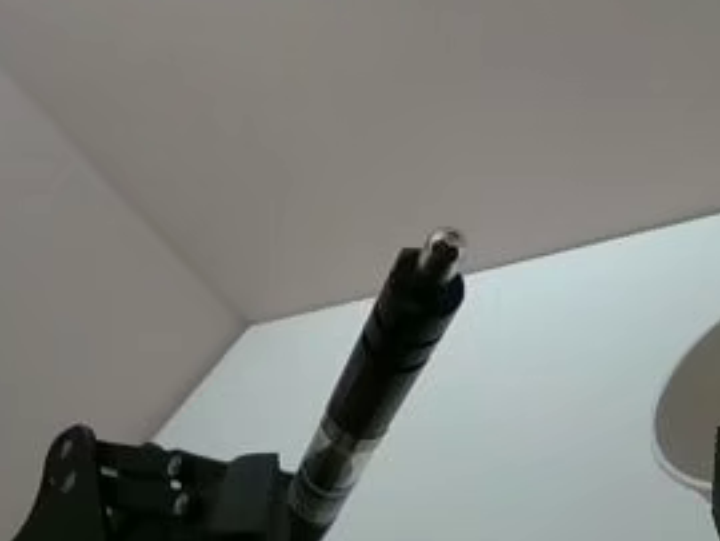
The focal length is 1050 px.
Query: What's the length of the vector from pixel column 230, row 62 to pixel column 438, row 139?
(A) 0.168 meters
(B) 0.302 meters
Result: A
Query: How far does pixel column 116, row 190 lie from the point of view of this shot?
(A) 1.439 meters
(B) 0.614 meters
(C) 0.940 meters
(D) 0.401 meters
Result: C
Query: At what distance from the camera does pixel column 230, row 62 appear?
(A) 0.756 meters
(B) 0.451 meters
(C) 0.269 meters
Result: A
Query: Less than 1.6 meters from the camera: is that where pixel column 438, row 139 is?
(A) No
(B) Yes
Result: B
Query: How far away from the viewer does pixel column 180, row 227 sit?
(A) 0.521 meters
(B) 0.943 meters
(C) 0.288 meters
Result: B
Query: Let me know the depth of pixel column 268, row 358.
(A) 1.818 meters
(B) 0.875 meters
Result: B
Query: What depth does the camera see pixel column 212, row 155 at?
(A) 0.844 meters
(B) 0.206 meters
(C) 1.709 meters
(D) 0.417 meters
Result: A
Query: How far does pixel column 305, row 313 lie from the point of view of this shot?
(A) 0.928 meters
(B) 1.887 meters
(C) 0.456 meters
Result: A
